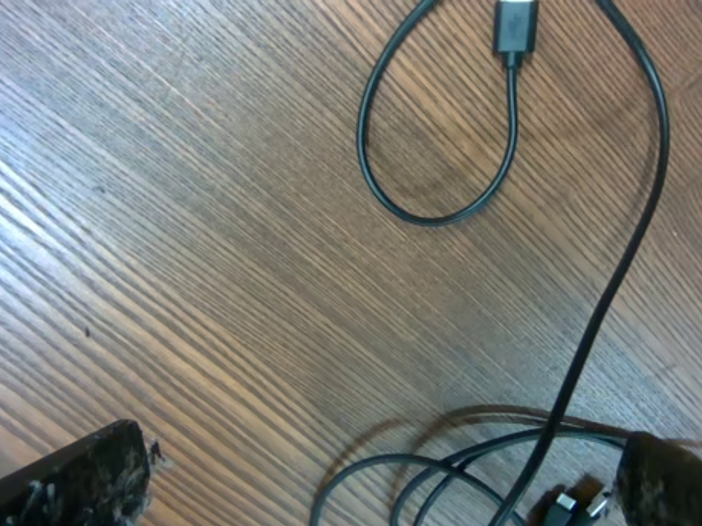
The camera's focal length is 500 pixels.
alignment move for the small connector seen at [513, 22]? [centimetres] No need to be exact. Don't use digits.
Right: five centimetres, up: eight centimetres
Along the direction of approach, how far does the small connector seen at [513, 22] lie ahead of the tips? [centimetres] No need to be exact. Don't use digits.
Thirteen centimetres
